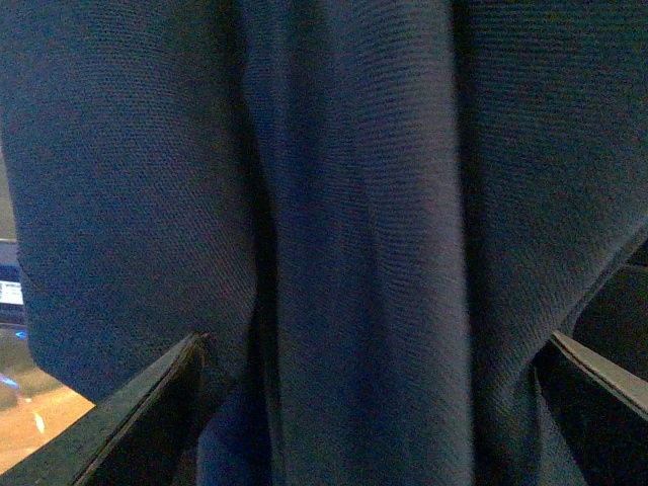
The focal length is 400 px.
How far away from the viewer does the point at (318, 355) sit in cm? Return JSON.
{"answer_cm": 10.0}

Between the point at (591, 77) and the point at (627, 188), what's the distance in cm? Return JSON.
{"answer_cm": 1.9}

depth of the point at (591, 77)
Answer in cm. Return JSON.
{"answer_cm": 6.4}

depth from camera for the point at (458, 438)
Answer in cm. Return JSON.
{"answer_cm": 7.4}

Could you estimate how far the point at (70, 144) is from the camera in cm? Return JSON.
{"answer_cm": 9.1}

What is the Euclidean distance between the point at (326, 152) and the point at (70, 144) in cm? Return JSON.
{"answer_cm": 5.9}

